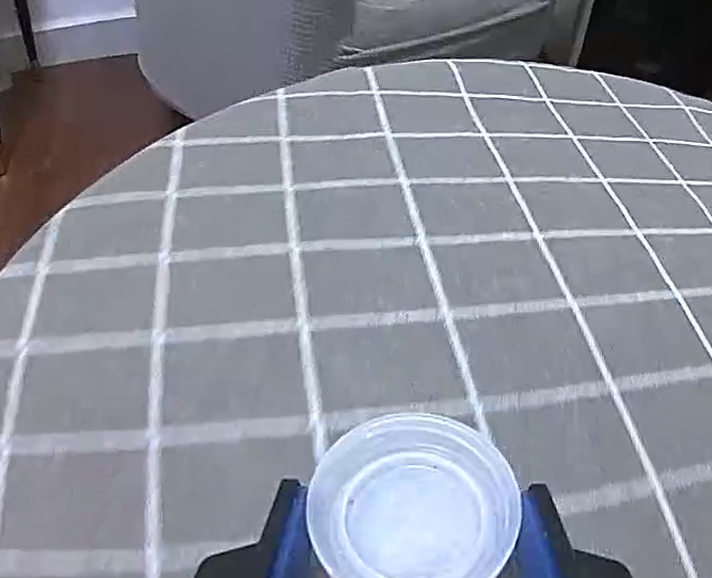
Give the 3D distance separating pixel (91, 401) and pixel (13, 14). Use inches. approx. 60.5 in
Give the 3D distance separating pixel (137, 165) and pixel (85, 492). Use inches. approx. 5.2 in
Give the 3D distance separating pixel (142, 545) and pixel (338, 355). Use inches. approx. 2.8 in
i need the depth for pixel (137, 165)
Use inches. approx. 9.1 in
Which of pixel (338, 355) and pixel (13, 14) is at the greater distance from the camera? pixel (13, 14)
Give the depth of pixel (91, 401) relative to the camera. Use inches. approx. 6.2 in
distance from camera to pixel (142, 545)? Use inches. approx. 5.2 in
